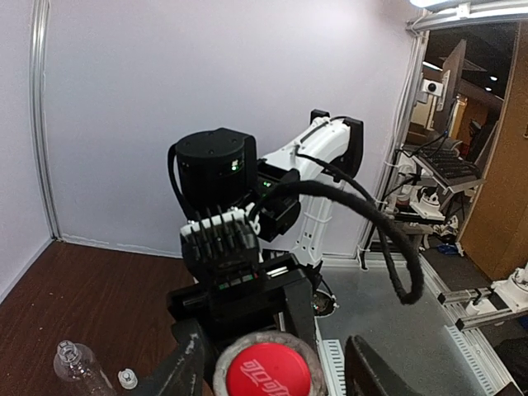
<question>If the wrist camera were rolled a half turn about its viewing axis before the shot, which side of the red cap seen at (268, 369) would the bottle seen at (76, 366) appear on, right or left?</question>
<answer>Right.</answer>
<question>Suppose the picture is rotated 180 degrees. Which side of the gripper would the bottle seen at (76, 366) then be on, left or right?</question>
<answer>Right.</answer>
